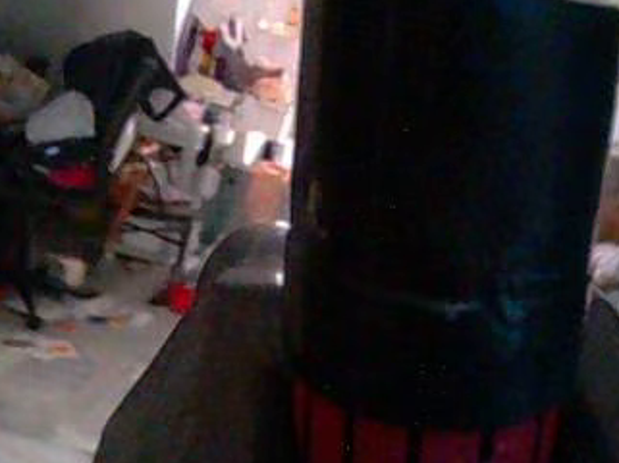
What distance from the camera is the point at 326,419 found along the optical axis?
0.061m

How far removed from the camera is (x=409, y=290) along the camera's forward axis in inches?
2.22

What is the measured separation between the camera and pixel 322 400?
0.199 ft

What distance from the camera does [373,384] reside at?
5.8 centimetres

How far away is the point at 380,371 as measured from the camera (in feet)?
0.190

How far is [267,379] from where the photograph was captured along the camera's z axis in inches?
2.53
